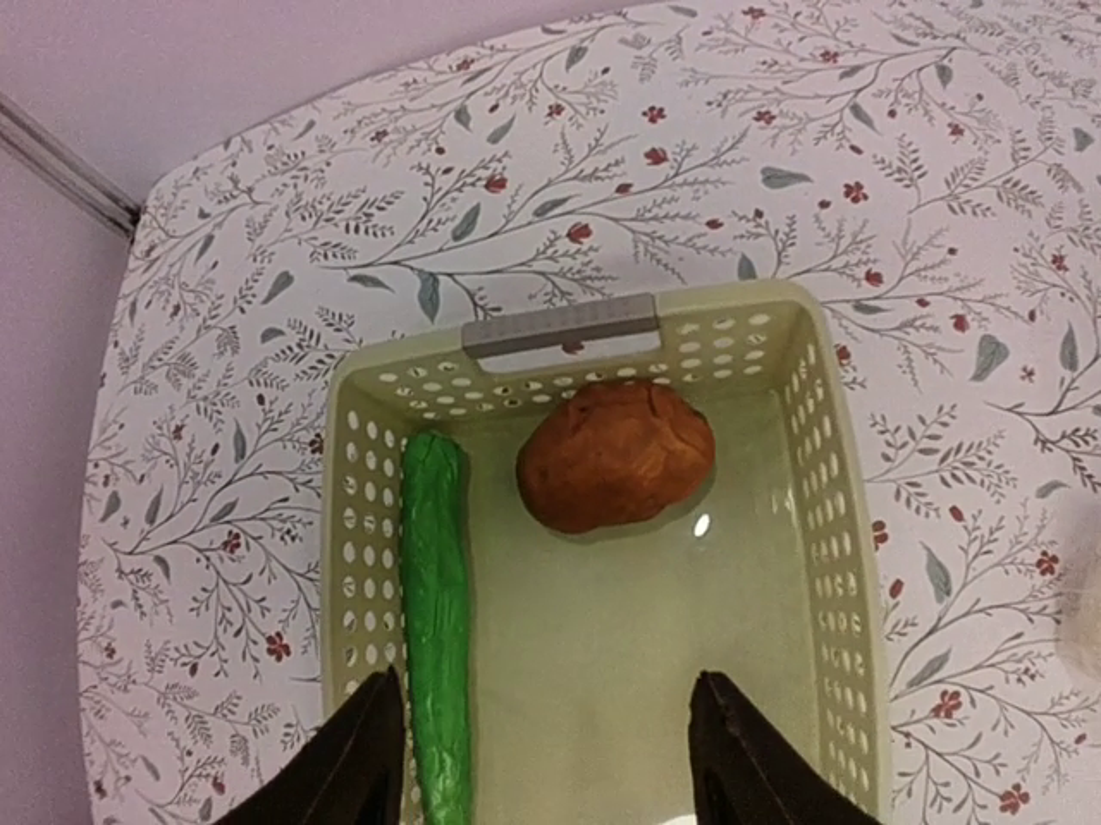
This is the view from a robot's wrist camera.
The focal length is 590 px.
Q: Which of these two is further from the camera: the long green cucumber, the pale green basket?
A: long green cucumber
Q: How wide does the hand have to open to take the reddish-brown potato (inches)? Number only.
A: 3.4
